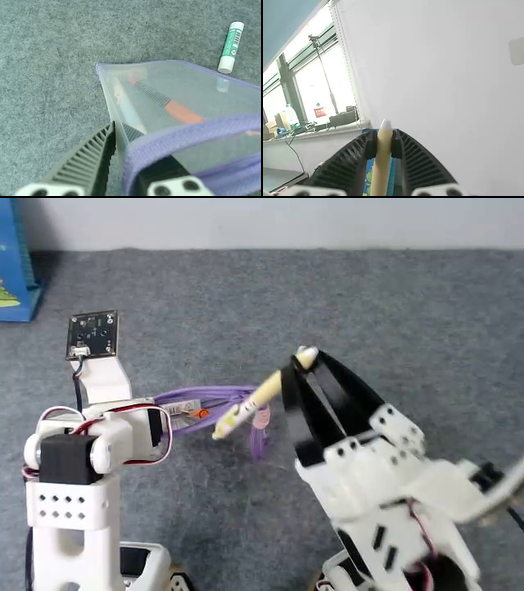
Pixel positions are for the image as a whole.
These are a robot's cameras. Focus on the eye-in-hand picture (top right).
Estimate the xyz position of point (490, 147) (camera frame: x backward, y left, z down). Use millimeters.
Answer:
(-489, -247, 129)

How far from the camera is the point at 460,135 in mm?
536

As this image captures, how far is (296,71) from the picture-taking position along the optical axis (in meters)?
1.405

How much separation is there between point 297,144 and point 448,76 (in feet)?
3.790

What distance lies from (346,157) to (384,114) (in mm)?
613

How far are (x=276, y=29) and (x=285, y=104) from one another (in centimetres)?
59.8

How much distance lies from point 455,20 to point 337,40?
28.38 inches

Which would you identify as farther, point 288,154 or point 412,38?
point 288,154

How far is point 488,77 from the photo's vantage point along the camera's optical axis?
1.528ft

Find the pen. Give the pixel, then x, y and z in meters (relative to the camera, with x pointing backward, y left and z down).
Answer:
(381, 163), at (-0.122, 0.011, 0.043)

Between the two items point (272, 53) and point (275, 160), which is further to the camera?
point (275, 160)

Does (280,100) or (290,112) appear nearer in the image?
(290,112)

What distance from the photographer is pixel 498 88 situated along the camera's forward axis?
455mm

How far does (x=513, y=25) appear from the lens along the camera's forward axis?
41.7cm

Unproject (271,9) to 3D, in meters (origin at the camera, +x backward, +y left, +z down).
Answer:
(-1.170, 0.809, -0.566)

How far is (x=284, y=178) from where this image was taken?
1.261 metres

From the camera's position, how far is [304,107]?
4.610ft

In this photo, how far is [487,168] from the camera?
0.504m
